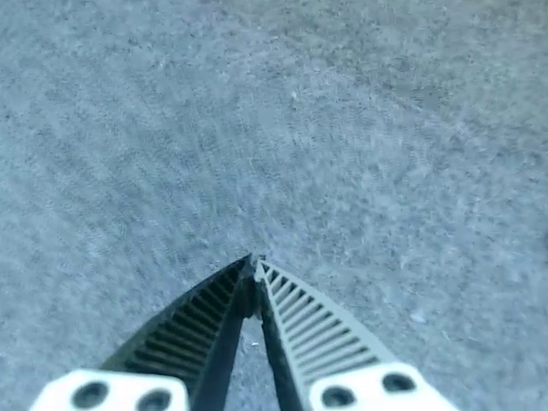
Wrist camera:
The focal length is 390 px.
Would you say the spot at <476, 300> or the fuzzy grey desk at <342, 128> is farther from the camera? the fuzzy grey desk at <342, 128>
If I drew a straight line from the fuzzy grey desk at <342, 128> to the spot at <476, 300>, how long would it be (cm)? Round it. 11 centimetres
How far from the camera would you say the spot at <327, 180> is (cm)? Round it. 20 centimetres
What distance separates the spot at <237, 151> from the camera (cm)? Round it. 21 centimetres
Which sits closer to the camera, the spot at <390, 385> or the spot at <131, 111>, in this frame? the spot at <390, 385>
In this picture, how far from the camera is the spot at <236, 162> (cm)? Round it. 21 centimetres
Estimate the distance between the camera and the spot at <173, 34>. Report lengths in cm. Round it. 24 centimetres
